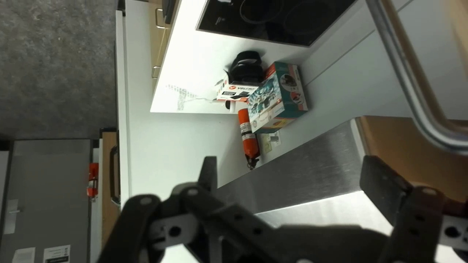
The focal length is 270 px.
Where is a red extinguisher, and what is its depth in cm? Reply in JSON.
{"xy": [249, 139], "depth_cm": 167.8}
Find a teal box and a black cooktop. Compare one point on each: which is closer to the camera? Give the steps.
Teal box: at (276, 106), depth ≈ 122.7 cm
Black cooktop: at (291, 22), depth ≈ 99.2 cm
Comparison: 99.2 < 122.7
Closer: black cooktop
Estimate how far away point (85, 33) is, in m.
2.321
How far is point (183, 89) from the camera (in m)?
1.380
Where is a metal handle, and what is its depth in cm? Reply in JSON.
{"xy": [114, 197], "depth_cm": 160.4}
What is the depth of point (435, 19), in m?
0.783
